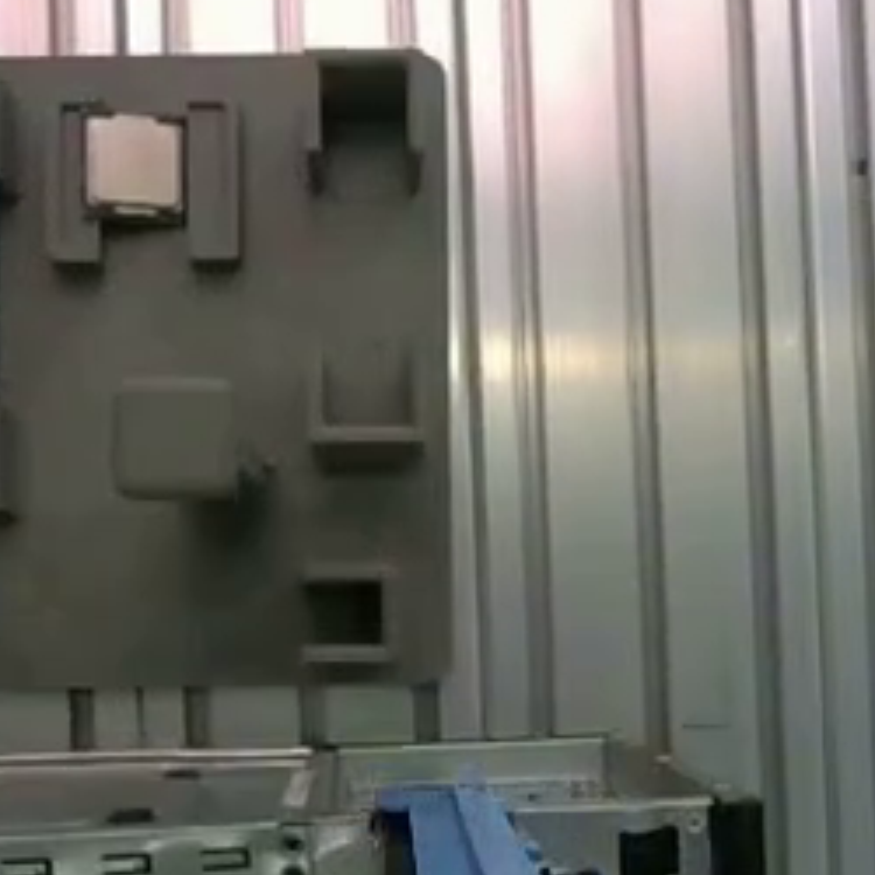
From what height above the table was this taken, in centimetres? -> 48.6 cm
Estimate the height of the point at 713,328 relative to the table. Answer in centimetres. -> 0.0 cm
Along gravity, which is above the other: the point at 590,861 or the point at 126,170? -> The point at 590,861
